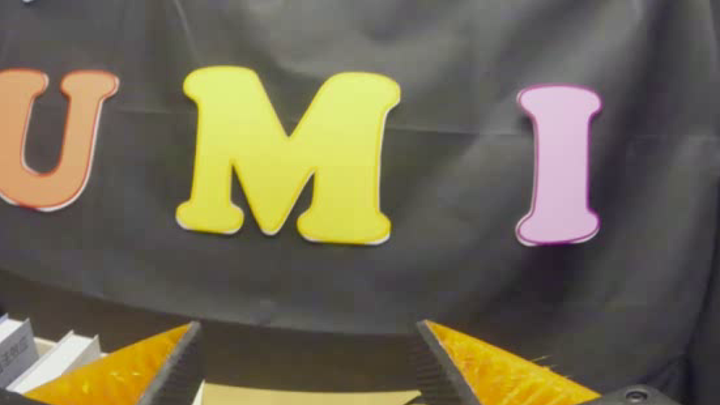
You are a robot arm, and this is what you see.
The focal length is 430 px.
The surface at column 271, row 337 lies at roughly seventy-one centimetres from the camera.
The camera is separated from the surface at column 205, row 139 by sixty-seven centimetres.
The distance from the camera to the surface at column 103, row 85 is sixty-three centimetres.
